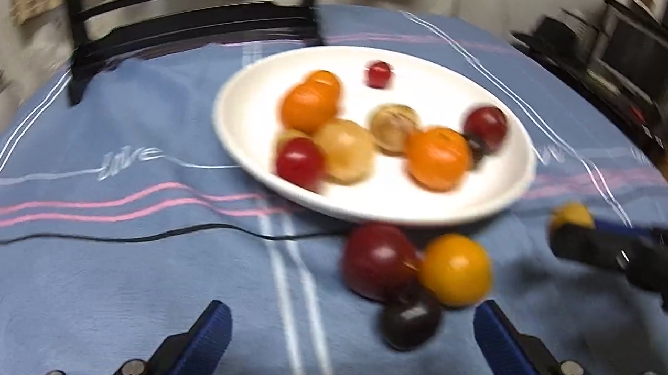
**Question:** Is the red plum at (378, 261) narrow enough for fingers limited to a 6 centimetres opening?
**Answer:** Yes.

**Question:** Down or up in the picture: which way must the dark plum at (411, 321) go to end up at the white oval plate at (258, 90)?
**Answer:** Up.

**Question:** Moving the orange-yellow fruit at (457, 268) so it sits at the white oval plate at (258, 90): farther from the camera, or closer to the camera?
**Answer:** Farther.

